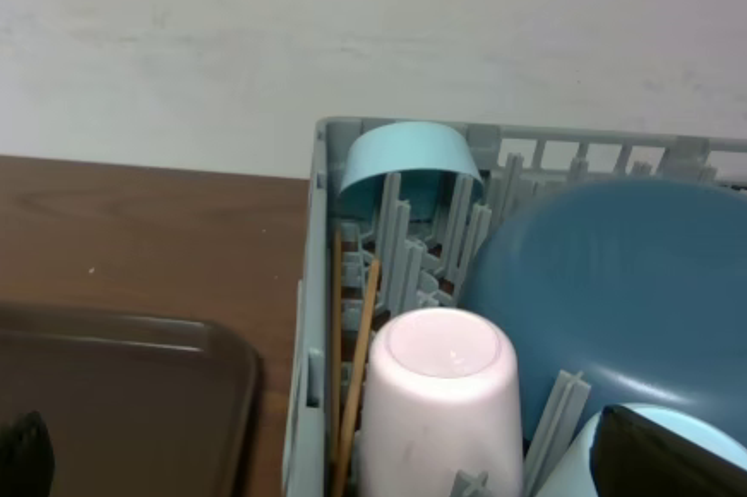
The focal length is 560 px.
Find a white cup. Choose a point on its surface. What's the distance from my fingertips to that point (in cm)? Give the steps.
Where the fingertips would meet: at (307, 457), depth ≈ 9.5 cm
White cup: at (442, 419), depth ≈ 19.8 cm
Forward = object depth − fingertip depth = 19.8 − 9.5 = 10.3 cm
Right of the fingertips ≈ 4.8 cm
Down from the fingertips ≈ 2.4 cm
Straight-line distance = √(forward² + right² + down²) = √(10.3² + 4.8² + 2.4²) = 11.6 cm
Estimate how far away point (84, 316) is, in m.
0.38
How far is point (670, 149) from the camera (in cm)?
47.3
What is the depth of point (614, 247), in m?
0.28
